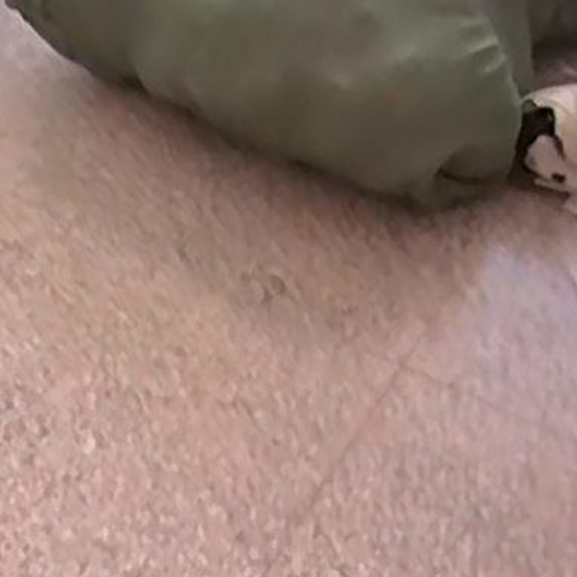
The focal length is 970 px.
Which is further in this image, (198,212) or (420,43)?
(198,212)

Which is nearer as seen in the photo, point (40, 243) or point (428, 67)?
point (428, 67)

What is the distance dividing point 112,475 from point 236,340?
0.230m

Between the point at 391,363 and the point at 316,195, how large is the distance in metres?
0.303

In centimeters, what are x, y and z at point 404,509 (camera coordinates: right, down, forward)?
(12.0, 23.0, 99.8)

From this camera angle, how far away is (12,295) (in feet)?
3.888

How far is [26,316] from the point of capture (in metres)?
1.165

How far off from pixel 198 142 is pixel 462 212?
38.5cm

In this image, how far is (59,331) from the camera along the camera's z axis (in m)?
1.151

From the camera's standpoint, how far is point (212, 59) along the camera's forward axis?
1.239 metres

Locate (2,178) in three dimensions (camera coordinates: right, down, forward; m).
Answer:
(-0.392, -0.149, 1.333)

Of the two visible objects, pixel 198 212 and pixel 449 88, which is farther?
pixel 198 212

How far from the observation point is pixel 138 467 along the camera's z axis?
1.022m

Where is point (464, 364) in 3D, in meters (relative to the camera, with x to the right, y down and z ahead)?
(0.206, 0.090, 1.141)

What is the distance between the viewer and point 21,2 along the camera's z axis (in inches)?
54.94

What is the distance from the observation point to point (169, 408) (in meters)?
1.073

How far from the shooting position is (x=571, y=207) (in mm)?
1354

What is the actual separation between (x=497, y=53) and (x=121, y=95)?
1.862ft

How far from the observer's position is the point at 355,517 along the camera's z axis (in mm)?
989

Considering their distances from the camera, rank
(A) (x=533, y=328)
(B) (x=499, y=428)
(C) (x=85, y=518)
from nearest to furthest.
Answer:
1. (C) (x=85, y=518)
2. (B) (x=499, y=428)
3. (A) (x=533, y=328)

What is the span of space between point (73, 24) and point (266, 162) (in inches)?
12.87

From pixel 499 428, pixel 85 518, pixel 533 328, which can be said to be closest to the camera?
pixel 85 518

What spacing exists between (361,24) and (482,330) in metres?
0.387
